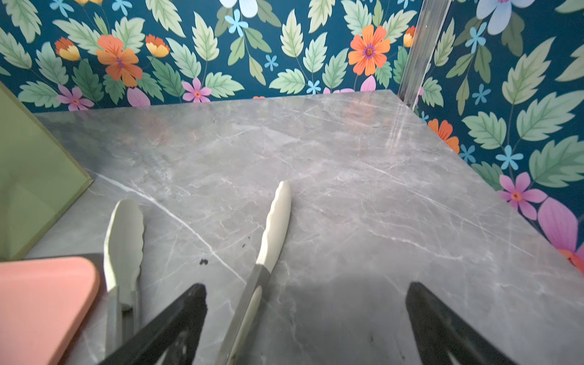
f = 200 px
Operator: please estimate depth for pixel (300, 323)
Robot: The camera sees pixel (300, 323) at a depth of 15 cm.
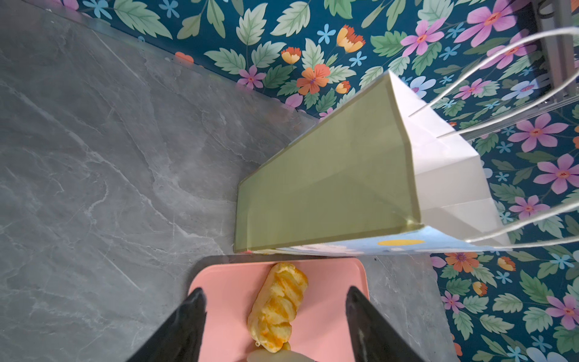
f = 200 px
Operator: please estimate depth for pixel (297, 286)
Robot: The camera sees pixel (297, 286) at a depth of 31 cm.
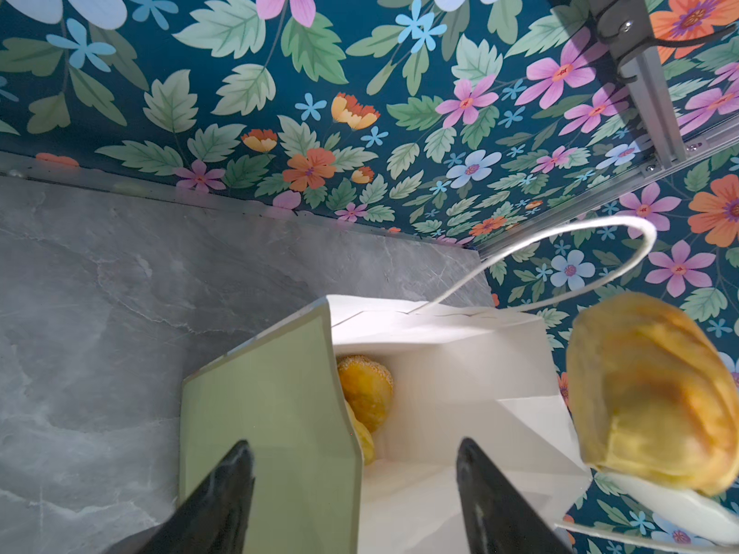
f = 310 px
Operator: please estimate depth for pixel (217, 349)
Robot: The camera sees pixel (217, 349) at a depth of 34 cm.
